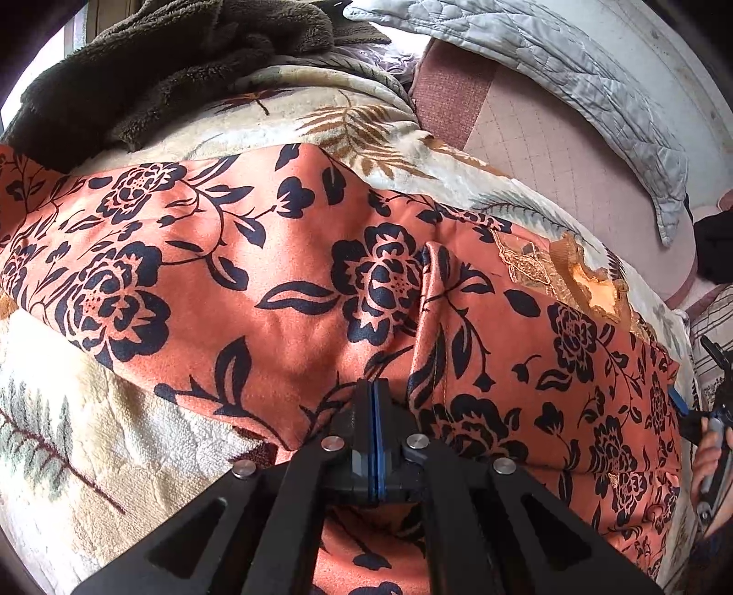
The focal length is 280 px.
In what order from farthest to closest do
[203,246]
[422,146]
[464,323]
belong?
[422,146] → [464,323] → [203,246]

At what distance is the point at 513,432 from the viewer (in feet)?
0.420

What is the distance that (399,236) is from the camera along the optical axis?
0.163 metres

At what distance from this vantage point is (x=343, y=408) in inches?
4.16

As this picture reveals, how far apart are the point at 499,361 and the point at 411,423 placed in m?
0.083

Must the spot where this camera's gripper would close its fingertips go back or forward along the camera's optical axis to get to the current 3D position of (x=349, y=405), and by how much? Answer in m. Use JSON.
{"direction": "back", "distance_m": 0.025}

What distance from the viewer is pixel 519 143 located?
0.310 metres

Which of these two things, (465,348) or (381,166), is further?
(381,166)

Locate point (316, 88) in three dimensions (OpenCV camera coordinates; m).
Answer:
(-0.060, -0.278, 0.259)

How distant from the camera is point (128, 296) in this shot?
8.9 cm

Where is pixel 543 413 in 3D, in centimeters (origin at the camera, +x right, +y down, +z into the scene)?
(10.8, 6.0, 13.8)

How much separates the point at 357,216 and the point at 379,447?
0.422ft

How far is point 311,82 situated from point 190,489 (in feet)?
1.308

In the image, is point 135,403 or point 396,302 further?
point 396,302

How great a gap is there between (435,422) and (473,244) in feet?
0.455

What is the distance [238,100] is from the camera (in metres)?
0.224

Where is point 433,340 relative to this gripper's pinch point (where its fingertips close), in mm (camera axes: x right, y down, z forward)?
(33, -22, 4)

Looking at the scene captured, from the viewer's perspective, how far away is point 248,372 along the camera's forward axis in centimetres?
9.6

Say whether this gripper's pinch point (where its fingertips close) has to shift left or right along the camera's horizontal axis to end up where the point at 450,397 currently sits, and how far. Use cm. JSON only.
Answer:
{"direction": "right", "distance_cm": 4.2}

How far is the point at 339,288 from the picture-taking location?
0.439 ft

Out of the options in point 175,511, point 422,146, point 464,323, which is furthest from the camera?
point 422,146

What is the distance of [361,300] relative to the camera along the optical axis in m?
0.137

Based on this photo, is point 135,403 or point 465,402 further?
point 465,402

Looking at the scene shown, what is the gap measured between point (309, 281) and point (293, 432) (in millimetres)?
67

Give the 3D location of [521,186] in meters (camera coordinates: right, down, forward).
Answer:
(0.215, -0.176, 0.314)

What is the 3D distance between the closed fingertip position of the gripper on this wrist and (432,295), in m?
0.058
